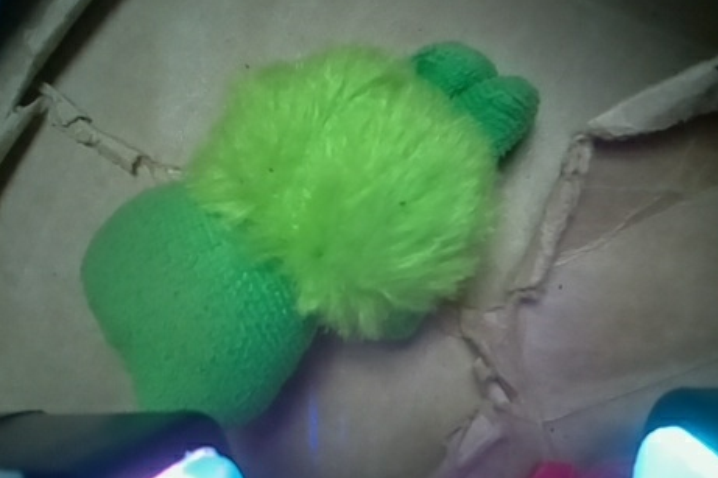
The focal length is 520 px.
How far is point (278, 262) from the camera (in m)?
0.067
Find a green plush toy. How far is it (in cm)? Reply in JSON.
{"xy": [334, 204], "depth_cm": 6.6}
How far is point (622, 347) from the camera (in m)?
0.089
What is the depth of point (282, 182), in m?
0.067
